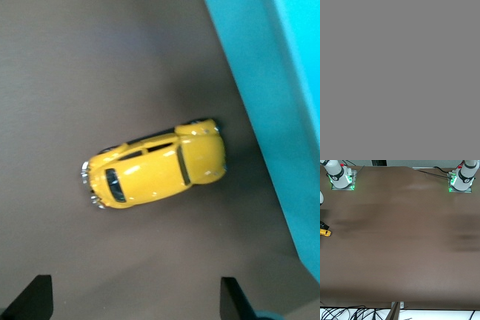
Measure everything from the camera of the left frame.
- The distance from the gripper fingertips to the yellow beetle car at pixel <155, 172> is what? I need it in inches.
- roughly 2.9 inches
